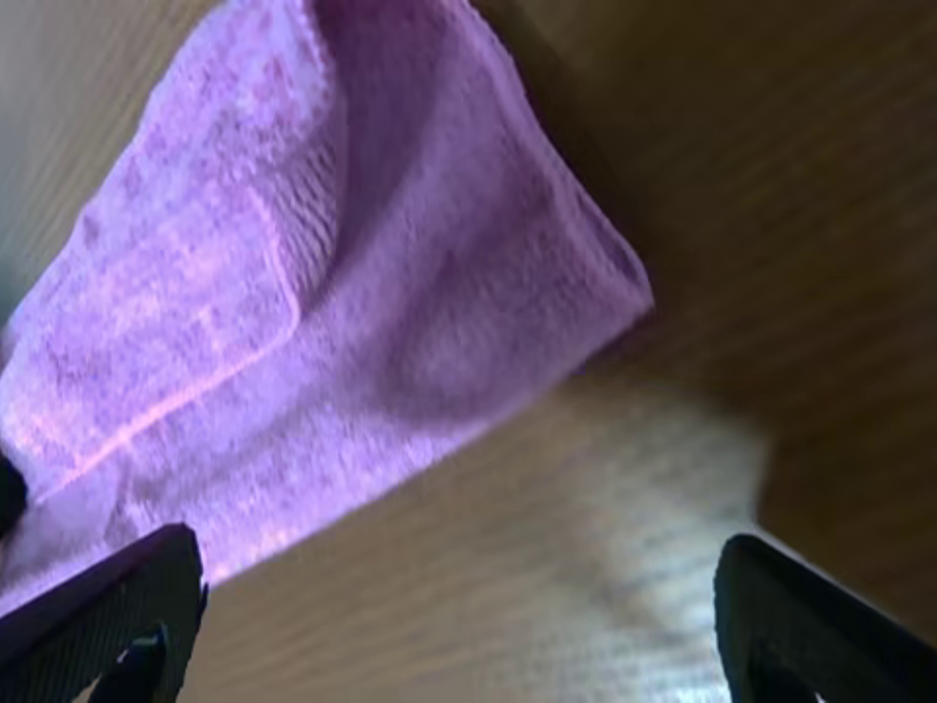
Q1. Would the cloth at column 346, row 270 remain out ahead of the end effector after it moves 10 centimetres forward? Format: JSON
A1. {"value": false}

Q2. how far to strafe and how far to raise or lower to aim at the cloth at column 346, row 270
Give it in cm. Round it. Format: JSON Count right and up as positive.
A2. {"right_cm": -2, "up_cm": 3}

